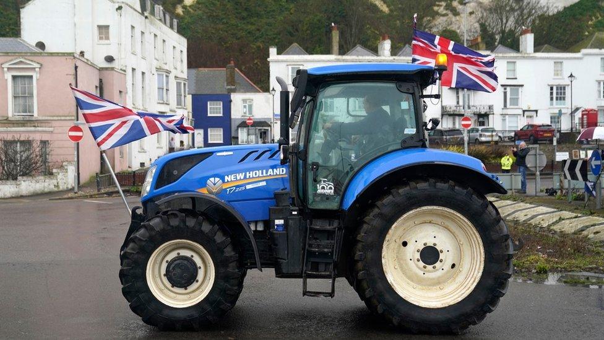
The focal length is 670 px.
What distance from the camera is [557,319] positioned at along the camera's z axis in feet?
22.8

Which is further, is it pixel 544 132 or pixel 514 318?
pixel 544 132

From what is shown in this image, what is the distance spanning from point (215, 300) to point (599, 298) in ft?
15.0

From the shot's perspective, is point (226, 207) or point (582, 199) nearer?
point (226, 207)

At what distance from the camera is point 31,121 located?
108ft

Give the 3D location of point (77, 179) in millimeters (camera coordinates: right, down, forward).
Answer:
(-9645, 398, 28672)

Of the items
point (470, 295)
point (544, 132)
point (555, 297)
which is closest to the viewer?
point (470, 295)

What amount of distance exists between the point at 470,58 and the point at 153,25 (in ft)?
124

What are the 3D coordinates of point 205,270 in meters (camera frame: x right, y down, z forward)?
(-0.96, 0.99, 6.64)

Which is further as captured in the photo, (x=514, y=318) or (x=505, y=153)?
(x=505, y=153)

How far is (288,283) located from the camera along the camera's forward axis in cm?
897

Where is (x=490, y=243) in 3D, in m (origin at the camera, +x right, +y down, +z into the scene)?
(1.80, 0.70, 6.39)

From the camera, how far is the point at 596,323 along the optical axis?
22.1ft

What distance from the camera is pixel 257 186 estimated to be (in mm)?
6949

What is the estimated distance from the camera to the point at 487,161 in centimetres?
3656

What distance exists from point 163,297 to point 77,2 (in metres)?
39.7

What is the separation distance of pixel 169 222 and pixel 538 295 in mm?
4575

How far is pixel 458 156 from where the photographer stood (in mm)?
6555

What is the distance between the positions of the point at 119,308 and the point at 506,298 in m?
4.56

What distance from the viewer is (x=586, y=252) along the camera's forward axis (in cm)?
1067

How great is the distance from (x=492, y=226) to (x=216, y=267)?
2692mm

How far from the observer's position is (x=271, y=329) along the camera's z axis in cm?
662

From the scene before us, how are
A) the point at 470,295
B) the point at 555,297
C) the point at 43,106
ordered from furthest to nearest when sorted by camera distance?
1. the point at 43,106
2. the point at 555,297
3. the point at 470,295
